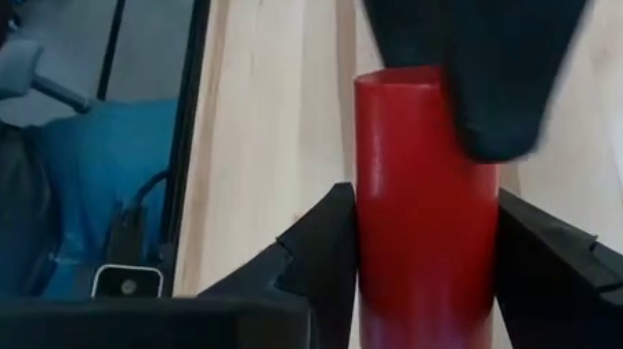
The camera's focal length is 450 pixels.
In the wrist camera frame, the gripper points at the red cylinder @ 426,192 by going up.
